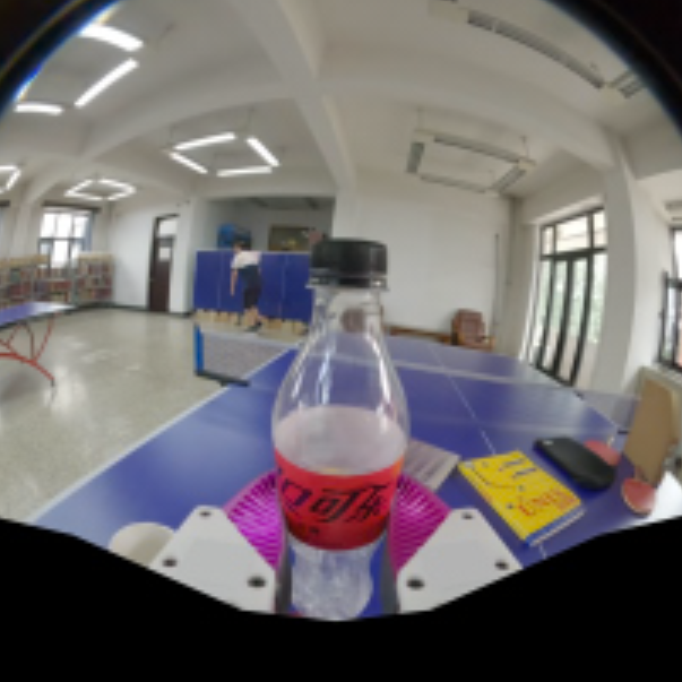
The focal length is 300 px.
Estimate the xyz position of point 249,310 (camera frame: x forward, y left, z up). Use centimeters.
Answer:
(612.8, 195.4, 66.5)

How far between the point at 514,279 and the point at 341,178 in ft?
13.654

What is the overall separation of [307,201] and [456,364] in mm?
7651

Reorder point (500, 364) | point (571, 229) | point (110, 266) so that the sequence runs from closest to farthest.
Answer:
point (500, 364)
point (571, 229)
point (110, 266)

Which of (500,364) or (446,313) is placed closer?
(500,364)

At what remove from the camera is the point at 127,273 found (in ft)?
23.270

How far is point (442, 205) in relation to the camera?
18.288 ft

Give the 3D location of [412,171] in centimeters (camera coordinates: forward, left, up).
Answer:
(436.8, -121.9, 290.5)

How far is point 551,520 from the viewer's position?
0.321m

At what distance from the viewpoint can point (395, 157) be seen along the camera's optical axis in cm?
468.5

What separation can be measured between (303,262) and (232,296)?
1784mm

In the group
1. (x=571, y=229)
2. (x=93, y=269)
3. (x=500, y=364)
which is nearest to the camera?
(x=500, y=364)

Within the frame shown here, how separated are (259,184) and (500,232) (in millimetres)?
5523

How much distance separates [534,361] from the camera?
484.0 centimetres

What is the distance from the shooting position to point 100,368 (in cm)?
260.9

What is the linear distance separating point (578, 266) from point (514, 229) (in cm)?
228.2

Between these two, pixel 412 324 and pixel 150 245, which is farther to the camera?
pixel 150 245

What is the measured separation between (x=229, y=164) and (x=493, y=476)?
708.7cm

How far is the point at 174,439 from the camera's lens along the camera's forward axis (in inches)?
19.61

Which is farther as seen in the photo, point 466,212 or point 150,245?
point 150,245

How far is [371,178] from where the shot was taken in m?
5.654

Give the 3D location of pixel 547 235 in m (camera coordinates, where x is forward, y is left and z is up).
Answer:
(4.502, -4.086, 2.120)

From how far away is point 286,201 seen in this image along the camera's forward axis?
776.5cm
